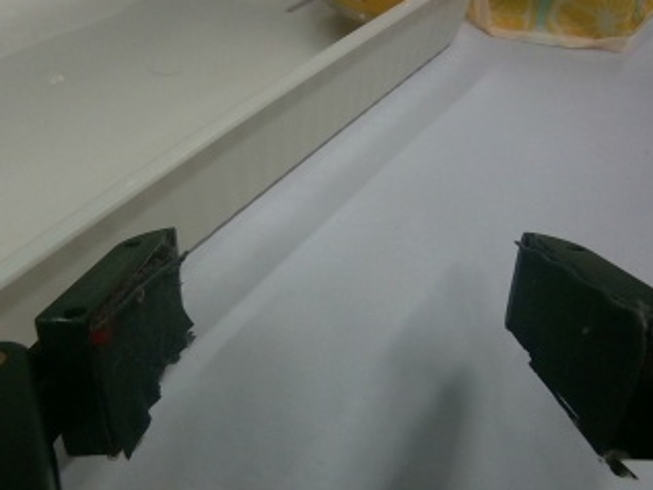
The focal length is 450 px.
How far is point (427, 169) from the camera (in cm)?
15.7
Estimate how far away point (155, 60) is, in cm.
18.3
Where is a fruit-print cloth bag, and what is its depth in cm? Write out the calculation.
Position in the image: (557, 21)
Endpoints: (474, 23), (643, 23)
Span in pixels = 643 - 474 = 169 px
Real span: about 7.6 cm
Distance from the camera = focal length * real span / span in pixels = 450 * 7.6 / 169 = 20.2 cm
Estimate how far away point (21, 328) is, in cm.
8.2
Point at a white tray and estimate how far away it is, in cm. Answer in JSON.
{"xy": [87, 120], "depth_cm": 16.2}
